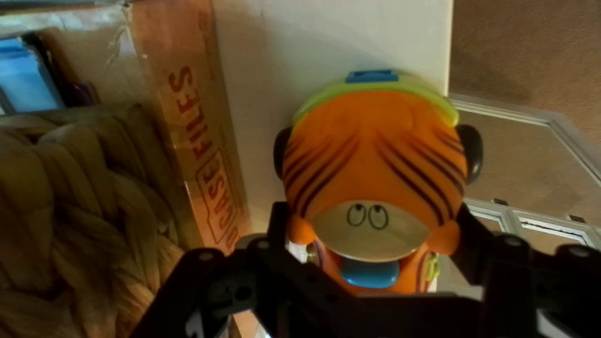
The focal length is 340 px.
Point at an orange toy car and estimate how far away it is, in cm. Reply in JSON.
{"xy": [378, 157], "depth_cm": 13.1}
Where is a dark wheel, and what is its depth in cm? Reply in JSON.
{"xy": [470, 136], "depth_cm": 15.5}
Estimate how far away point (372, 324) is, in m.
0.07
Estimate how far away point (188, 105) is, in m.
0.15
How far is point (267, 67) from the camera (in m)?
0.17
